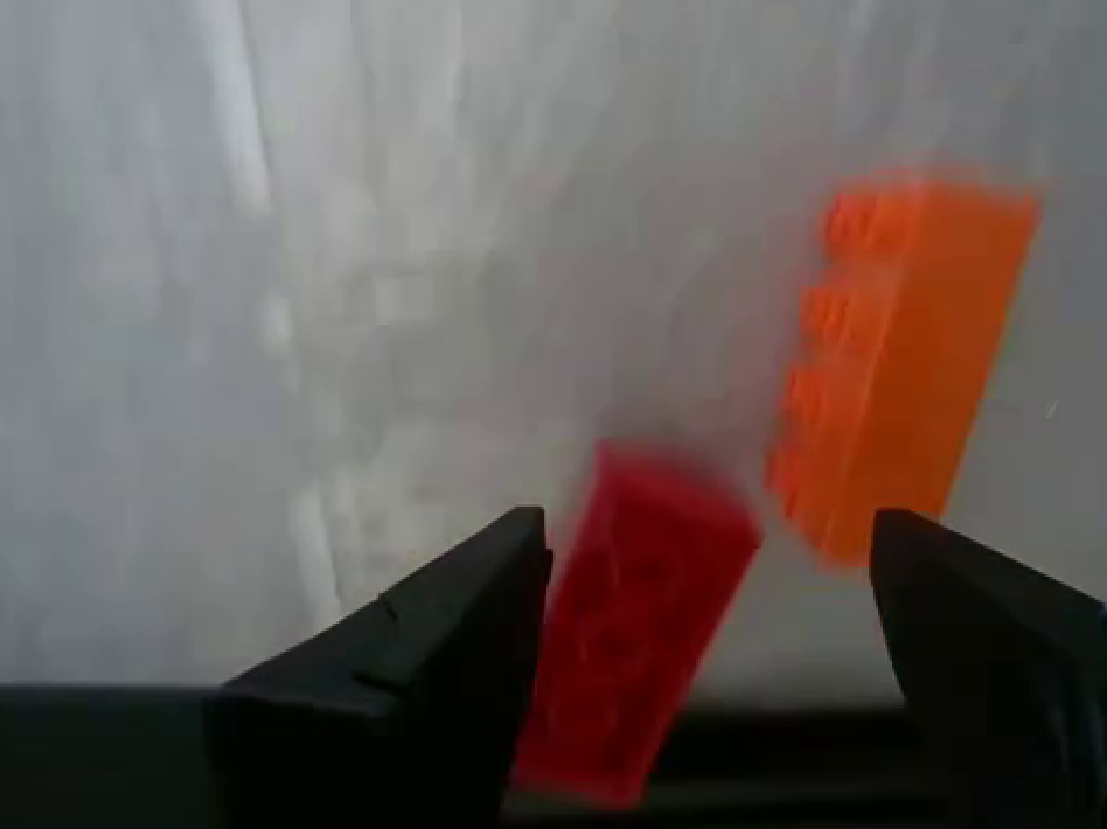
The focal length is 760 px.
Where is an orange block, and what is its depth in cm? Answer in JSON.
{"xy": [926, 237], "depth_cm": 11.3}
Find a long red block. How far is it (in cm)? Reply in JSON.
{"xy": [671, 535], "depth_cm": 13.1}
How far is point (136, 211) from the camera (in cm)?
14.2
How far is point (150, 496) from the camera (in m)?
0.160
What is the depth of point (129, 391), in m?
0.152
